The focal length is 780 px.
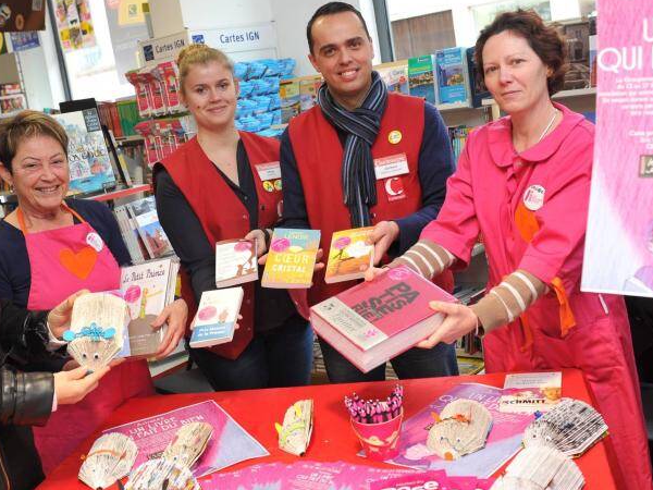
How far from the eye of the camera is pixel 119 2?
879 cm

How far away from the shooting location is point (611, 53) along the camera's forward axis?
151 cm

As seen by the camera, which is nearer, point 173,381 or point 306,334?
point 306,334

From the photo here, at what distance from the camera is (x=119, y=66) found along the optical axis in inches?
364

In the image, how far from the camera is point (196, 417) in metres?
2.03

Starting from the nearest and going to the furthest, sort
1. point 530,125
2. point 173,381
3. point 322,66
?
point 530,125 → point 322,66 → point 173,381

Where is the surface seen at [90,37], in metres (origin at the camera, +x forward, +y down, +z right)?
(9.58, -2.58, -2.93)

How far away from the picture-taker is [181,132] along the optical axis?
5.20 meters

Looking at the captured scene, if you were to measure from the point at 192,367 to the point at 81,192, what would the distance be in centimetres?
133

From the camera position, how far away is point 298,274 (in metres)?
2.16

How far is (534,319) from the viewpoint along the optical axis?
2.09 meters

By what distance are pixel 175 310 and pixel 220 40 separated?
4.23m

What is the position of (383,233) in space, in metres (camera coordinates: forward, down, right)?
(2.25, -0.03, 0.16)

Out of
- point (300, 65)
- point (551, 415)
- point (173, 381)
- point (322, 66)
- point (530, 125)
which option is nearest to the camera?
point (551, 415)

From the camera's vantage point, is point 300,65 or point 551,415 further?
point 300,65

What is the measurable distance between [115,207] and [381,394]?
10.2 feet

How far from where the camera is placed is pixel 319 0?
19.4 ft

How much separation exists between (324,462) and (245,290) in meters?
0.93

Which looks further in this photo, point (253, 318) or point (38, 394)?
point (253, 318)

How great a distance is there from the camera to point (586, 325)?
2.00m

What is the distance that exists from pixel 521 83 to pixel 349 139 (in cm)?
61

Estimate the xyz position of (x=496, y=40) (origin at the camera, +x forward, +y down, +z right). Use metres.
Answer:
(2.06, -0.54, 0.45)

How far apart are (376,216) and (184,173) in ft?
2.12
